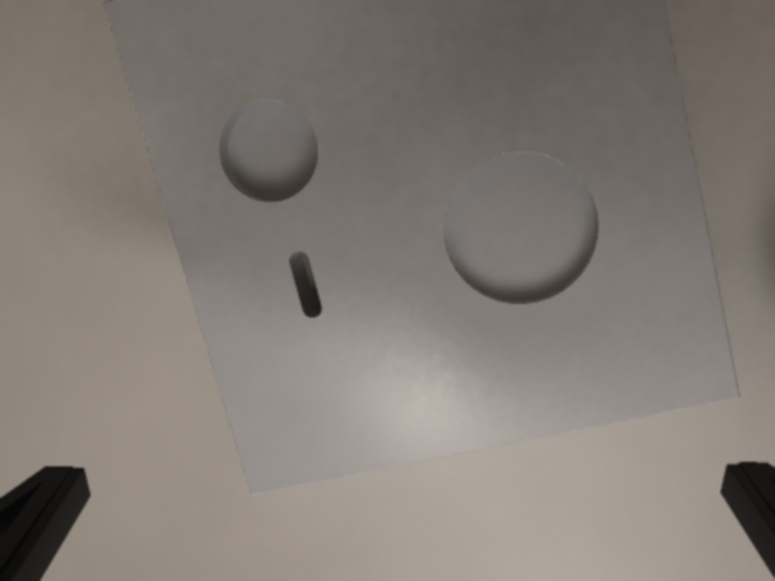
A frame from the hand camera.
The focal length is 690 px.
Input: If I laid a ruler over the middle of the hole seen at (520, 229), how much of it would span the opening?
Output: 0.037 meters
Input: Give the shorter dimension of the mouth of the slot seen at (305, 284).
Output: 0.005 meters
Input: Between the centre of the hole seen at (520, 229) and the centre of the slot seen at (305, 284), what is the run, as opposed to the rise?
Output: 0.055 meters
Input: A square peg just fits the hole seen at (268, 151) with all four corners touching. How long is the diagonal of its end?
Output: 0.025 meters
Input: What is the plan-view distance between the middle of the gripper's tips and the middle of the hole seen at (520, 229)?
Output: 0.041 meters
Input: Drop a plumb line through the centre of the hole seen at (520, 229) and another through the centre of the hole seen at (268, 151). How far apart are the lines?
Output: 0.064 meters
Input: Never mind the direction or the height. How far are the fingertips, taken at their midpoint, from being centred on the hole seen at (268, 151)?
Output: 0.065 meters
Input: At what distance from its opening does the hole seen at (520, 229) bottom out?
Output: 0.004 meters
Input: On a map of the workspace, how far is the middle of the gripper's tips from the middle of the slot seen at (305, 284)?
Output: 0.036 meters
